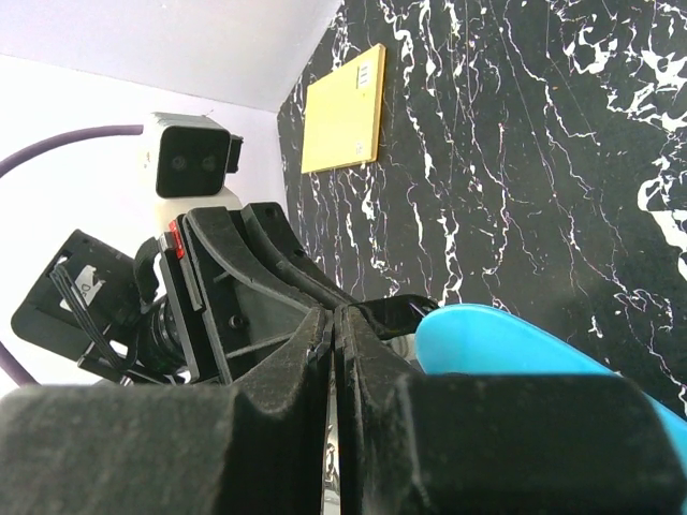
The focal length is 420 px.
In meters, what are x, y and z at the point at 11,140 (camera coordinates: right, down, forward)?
(-0.519, -0.189, 0.651)

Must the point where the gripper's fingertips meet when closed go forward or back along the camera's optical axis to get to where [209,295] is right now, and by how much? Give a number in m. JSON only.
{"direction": "forward", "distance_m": 0.060}

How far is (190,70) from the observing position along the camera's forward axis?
0.77 meters

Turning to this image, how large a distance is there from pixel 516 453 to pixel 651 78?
13.37 inches

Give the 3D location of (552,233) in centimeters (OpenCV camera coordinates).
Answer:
(16.6, -2.2, 33.5)

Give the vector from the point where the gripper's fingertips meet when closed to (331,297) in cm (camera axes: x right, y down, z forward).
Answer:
(0.2, 0.0, 4.7)

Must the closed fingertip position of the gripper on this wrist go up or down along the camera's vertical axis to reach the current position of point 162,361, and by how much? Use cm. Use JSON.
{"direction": "down", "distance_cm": 4.8}

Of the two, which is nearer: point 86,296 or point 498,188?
point 86,296

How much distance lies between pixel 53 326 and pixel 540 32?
0.42 meters

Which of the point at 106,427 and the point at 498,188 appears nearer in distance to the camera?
the point at 106,427

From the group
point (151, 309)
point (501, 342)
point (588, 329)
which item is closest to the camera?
point (501, 342)

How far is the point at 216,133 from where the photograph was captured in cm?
23.3

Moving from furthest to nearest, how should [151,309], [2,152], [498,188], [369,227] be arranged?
[2,152]
[369,227]
[498,188]
[151,309]

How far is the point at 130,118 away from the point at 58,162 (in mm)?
147

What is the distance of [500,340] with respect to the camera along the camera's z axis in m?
0.14

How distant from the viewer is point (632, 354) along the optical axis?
0.920 feet

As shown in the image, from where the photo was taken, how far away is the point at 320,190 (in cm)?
70.0

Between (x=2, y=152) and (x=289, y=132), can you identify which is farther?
(x=289, y=132)

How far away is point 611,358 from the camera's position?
0.958 feet

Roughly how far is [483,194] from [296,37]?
0.51 meters

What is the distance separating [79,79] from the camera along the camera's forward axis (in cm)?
73.1

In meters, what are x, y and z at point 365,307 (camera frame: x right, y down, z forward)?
(0.009, 0.019, 0.176)

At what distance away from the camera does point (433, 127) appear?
463mm

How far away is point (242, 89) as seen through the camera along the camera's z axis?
32.74 inches

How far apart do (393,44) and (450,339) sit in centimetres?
48.7

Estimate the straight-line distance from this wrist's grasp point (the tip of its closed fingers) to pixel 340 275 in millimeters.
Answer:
480

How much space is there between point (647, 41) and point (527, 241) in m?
0.16
